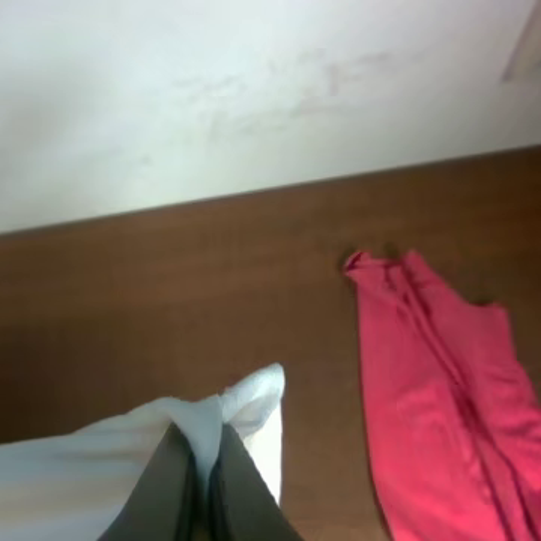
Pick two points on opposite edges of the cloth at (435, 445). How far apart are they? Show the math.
Actual span ≈ 18.8 cm
Endpoints: (376, 487), (528, 382)
Span in the image = sqrt((528 - 376)^2 + (487 - 382)^2) = 185 px
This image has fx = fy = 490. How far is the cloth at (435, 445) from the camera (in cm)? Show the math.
Distance from the camera = focal length * actual span / span in the image = 490 * 18.8 / 185 = 49.8 cm
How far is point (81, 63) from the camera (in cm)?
48.6
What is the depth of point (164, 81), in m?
0.512
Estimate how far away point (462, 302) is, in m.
0.541
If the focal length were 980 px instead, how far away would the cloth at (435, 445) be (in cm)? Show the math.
Distance from the camera = focal length * actual span / span in the image = 980 * 18.8 / 185 = 99.6 cm
